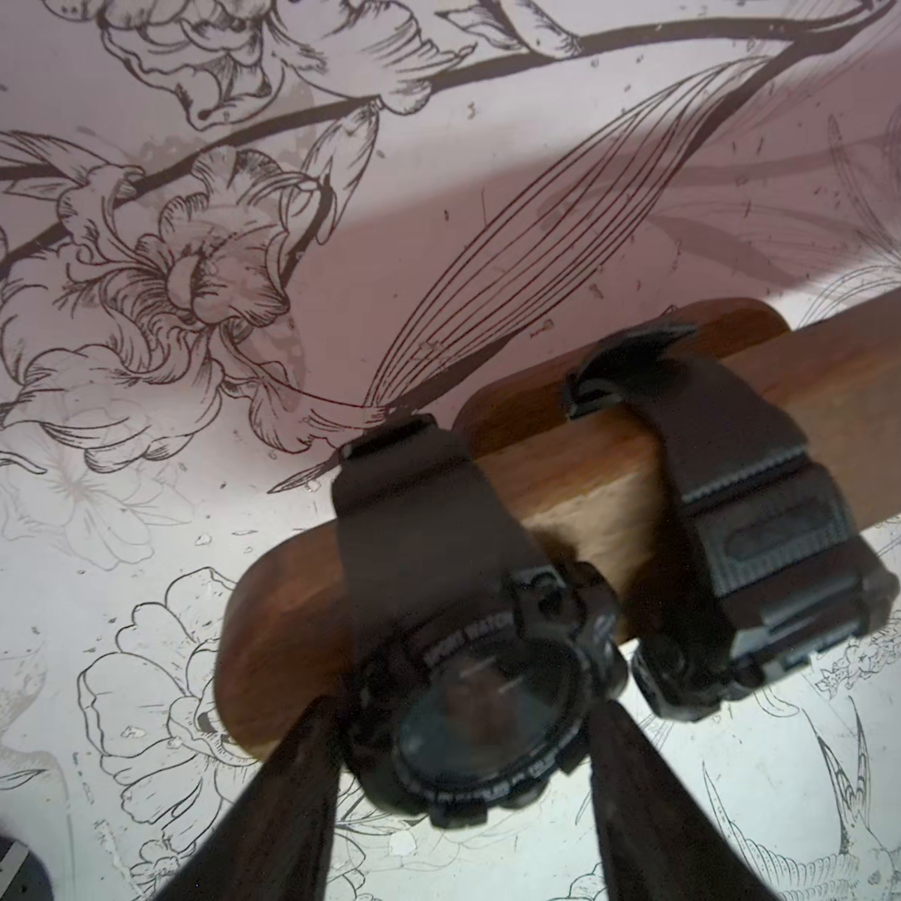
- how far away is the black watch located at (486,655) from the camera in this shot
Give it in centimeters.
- 7.9 cm
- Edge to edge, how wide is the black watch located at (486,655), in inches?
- 1.8 in
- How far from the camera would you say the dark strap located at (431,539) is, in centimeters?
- 8.6 cm
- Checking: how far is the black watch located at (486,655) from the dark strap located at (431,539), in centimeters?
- 1.9 cm
